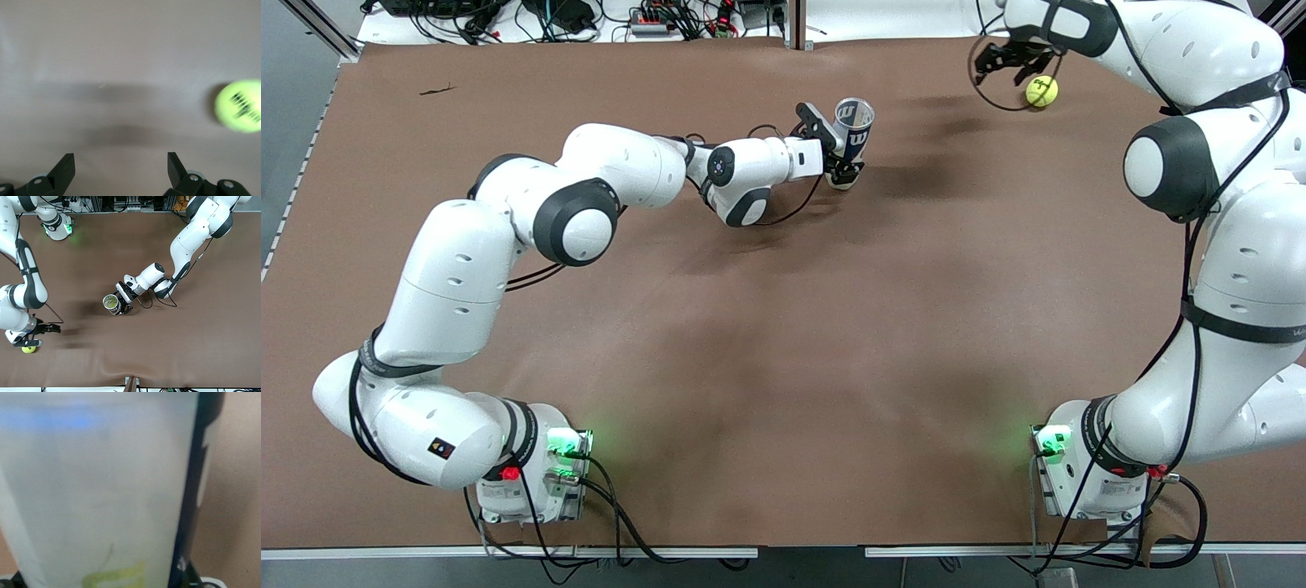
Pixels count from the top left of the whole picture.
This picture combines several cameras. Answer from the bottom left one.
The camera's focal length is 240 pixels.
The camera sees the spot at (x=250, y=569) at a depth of 23.4 cm.
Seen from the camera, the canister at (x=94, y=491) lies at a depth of 7.2 cm.
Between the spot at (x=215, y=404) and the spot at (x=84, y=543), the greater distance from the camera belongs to the spot at (x=215, y=404).
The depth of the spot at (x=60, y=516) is 7.6 cm.
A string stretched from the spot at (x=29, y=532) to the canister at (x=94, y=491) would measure 2.9 cm.
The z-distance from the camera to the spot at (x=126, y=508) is 7.8 cm.
